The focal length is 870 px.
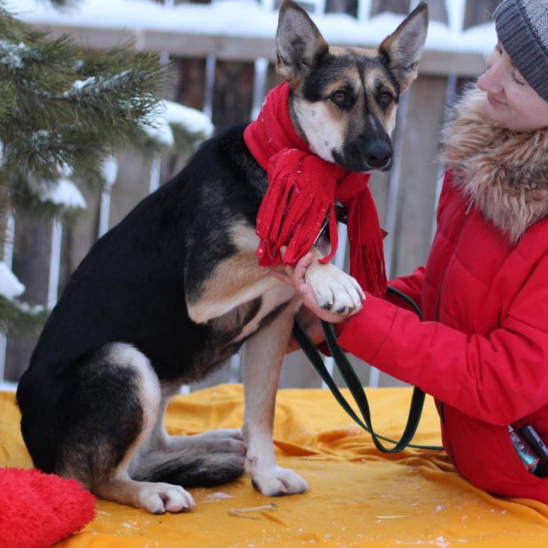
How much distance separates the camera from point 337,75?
2624 millimetres

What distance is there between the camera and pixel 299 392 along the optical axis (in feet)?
13.2

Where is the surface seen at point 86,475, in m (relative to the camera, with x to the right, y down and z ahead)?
(-0.55, 0.59, 2.55)

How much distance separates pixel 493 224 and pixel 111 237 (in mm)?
1184

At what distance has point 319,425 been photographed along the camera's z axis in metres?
3.56

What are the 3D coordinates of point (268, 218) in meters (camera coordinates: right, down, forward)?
(-0.01, -0.15, 2.29)

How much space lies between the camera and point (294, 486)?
265cm

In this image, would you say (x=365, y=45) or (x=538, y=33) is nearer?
(x=538, y=33)

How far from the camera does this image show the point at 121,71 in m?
2.94

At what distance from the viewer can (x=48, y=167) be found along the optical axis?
3.12 meters

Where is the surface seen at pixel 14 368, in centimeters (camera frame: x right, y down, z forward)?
(-148, 54, 501)

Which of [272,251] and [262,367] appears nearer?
[272,251]

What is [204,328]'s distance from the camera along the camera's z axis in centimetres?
267

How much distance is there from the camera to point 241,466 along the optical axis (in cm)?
282

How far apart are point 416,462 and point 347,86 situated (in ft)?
4.33

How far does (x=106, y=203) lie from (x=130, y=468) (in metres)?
2.43

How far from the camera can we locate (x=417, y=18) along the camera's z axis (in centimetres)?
270

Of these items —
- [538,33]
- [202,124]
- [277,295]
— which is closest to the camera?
[538,33]

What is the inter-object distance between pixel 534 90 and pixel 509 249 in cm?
44

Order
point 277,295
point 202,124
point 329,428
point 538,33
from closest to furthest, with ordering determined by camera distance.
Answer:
1. point 538,33
2. point 277,295
3. point 329,428
4. point 202,124

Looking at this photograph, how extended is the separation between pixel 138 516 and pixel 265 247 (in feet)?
2.75

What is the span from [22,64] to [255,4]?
2.30 meters

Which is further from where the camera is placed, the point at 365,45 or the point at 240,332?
the point at 365,45
